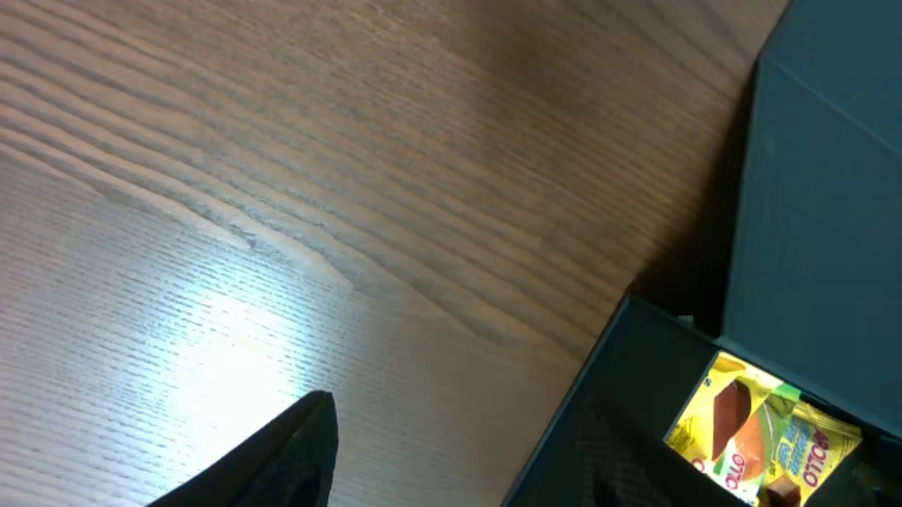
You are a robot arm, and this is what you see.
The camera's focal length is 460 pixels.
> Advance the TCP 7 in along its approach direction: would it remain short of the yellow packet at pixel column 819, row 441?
nope
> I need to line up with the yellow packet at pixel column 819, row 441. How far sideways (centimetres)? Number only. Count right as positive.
24.0
